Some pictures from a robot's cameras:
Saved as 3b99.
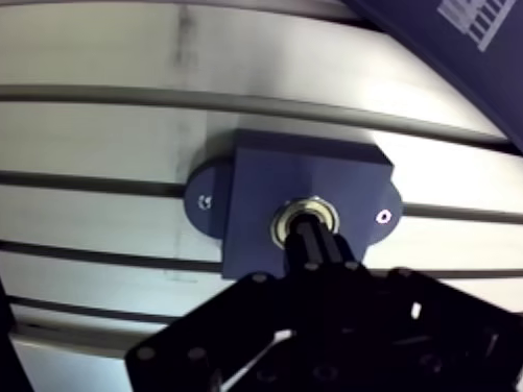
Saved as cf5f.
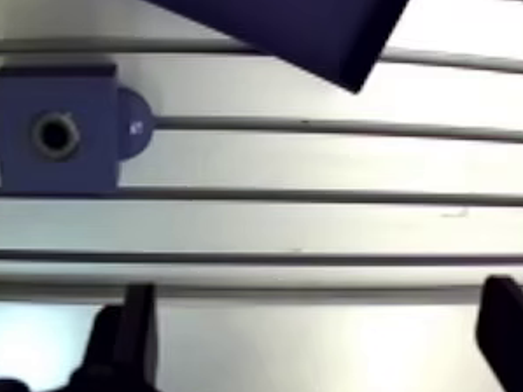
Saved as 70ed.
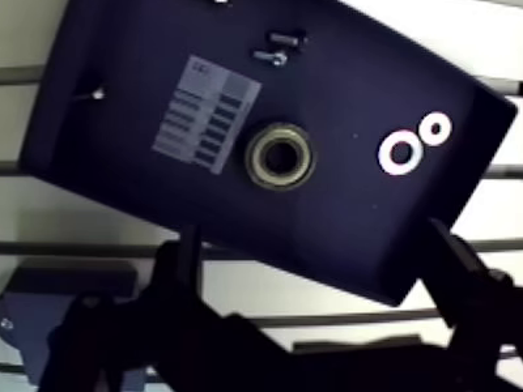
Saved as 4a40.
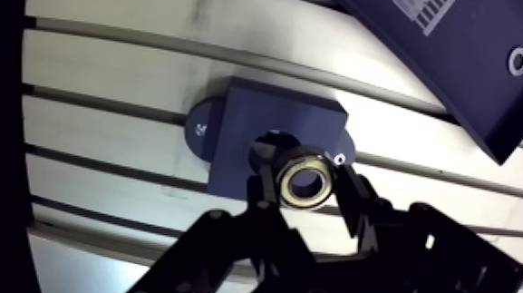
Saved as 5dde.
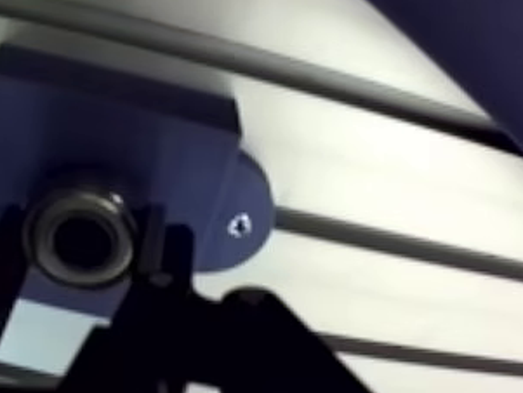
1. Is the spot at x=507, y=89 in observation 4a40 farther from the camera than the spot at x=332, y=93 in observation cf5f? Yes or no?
No
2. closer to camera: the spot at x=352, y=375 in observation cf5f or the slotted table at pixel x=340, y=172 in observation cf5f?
slotted table at pixel x=340, y=172 in observation cf5f
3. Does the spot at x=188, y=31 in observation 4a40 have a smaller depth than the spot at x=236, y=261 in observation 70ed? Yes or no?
Yes
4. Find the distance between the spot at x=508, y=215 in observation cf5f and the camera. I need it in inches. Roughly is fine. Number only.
19
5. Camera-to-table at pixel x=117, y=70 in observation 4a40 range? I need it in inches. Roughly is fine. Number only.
8
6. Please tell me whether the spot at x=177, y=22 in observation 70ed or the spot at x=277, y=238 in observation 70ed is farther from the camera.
spot at x=277, y=238 in observation 70ed
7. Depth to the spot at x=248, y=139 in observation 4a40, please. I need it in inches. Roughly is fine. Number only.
8
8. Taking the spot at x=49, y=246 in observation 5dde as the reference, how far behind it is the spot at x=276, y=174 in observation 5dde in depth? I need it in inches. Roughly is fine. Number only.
2
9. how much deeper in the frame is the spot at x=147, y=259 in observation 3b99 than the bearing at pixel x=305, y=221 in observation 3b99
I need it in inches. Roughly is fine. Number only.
2
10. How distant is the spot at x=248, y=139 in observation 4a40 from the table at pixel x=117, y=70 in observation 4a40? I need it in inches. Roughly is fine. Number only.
4
